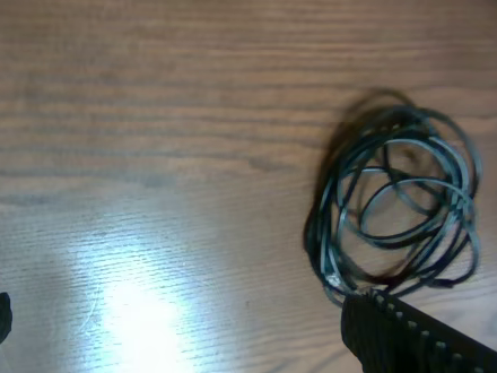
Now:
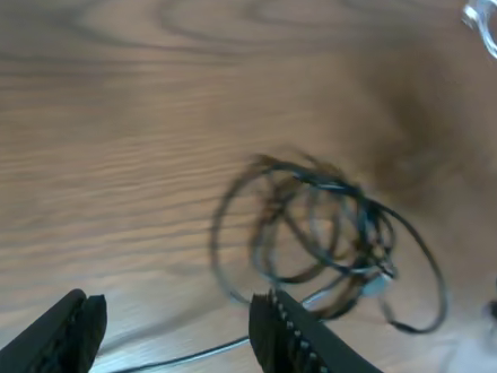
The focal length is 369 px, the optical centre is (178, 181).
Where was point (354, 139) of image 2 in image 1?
out of view
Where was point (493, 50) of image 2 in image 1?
out of view
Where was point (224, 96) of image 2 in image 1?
out of view
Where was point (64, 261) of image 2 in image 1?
[133, 131]
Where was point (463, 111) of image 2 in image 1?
out of view
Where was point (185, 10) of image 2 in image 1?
out of view
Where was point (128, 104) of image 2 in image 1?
out of view
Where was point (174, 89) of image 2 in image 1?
out of view
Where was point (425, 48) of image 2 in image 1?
out of view
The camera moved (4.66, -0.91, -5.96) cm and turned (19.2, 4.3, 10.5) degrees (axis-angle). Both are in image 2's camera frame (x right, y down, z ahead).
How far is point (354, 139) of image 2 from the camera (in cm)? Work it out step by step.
Match in image 1: out of view, so can't triangulate
Estimated depth ≈ 42.2 cm
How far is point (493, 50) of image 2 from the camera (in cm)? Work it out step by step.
Match in image 1: out of view, so can't triangulate
Estimated depth ≈ 53.5 cm
